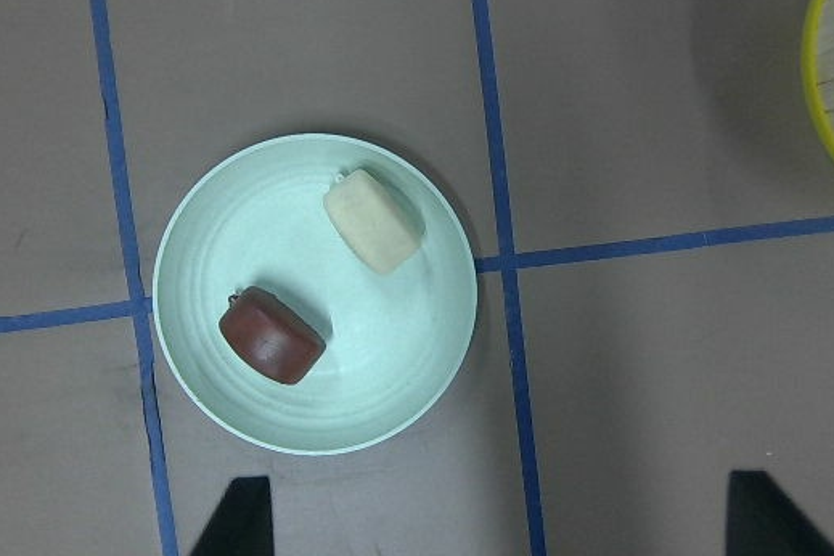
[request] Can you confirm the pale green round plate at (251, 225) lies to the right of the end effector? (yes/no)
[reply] No
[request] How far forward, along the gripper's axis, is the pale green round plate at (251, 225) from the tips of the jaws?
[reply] Approximately 327 millimetres
